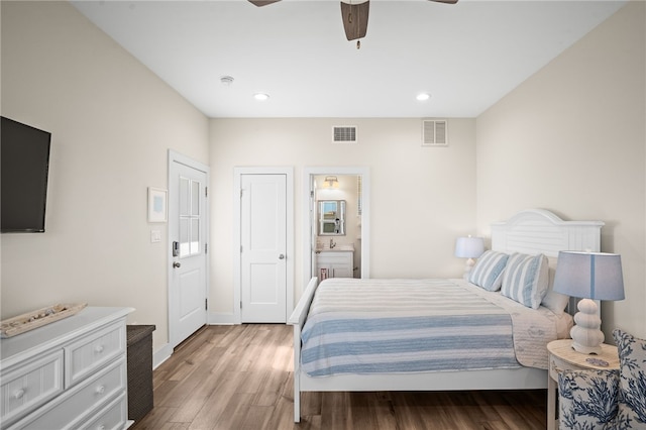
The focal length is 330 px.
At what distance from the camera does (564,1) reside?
2090 millimetres

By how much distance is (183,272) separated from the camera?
367cm

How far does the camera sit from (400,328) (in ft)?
7.62

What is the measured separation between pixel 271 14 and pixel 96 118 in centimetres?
144

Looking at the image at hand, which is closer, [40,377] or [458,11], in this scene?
[40,377]

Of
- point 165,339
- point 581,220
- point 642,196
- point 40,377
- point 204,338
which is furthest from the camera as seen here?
point 204,338

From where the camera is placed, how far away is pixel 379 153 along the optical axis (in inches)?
173

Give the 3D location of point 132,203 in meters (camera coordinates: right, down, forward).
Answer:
(-1.62, -0.10, 2.78)

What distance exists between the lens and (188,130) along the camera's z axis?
3809mm

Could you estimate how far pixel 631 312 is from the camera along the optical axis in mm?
2127

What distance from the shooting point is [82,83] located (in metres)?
2.22

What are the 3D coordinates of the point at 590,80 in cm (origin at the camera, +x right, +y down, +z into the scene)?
(199, -100, 244)

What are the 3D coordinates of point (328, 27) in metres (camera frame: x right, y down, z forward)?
(0.04, -1.35, 2.37)

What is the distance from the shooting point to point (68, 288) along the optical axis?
2.09 metres

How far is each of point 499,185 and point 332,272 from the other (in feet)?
9.48

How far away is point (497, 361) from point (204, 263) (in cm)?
339

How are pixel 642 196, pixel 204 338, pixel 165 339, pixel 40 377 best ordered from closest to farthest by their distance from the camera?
pixel 40 377
pixel 642 196
pixel 165 339
pixel 204 338

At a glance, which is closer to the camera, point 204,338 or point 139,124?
point 139,124

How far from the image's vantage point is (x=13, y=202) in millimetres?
1631

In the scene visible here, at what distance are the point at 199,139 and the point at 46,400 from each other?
3.19m

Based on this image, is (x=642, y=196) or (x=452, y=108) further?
(x=452, y=108)

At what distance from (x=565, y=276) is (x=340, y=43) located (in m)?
2.25

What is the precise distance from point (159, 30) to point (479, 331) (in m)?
3.16
